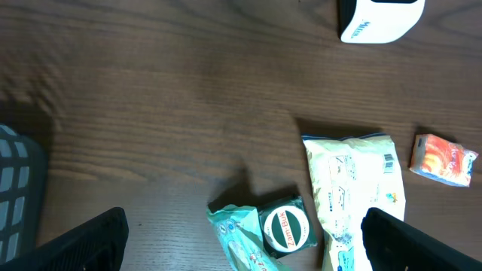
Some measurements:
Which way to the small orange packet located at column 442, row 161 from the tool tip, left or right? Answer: Right for the small orange packet located at column 442, row 161.
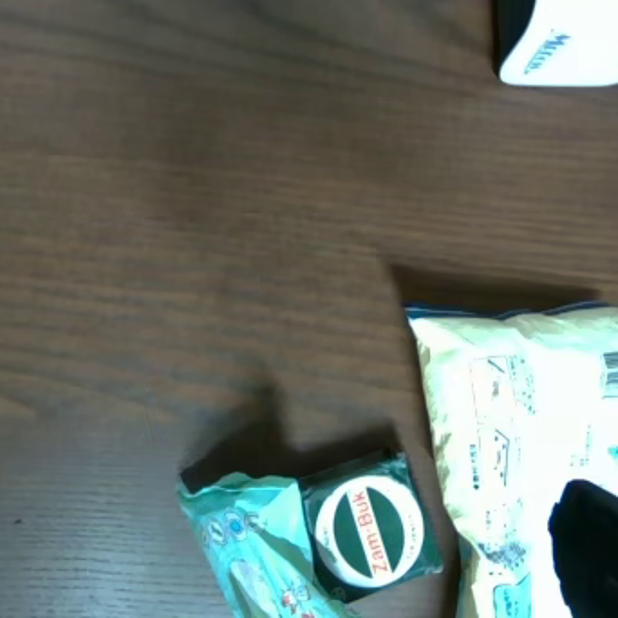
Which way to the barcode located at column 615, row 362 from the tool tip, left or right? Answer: Right for the barcode located at column 615, row 362.
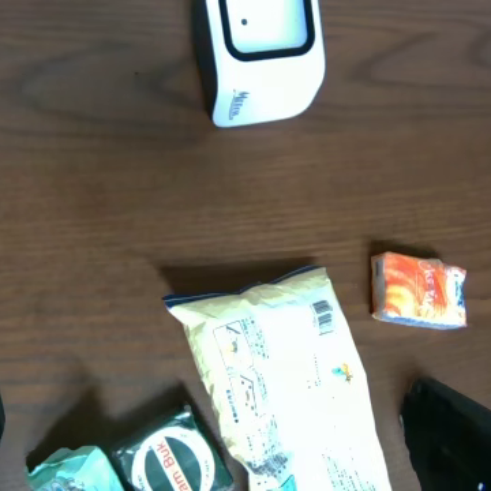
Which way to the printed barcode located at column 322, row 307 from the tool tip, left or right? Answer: Right for the printed barcode located at column 322, row 307.
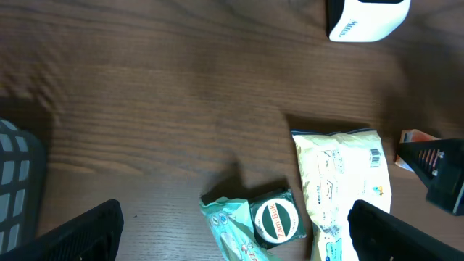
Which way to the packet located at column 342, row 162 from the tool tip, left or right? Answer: Right for the packet located at column 342, row 162.
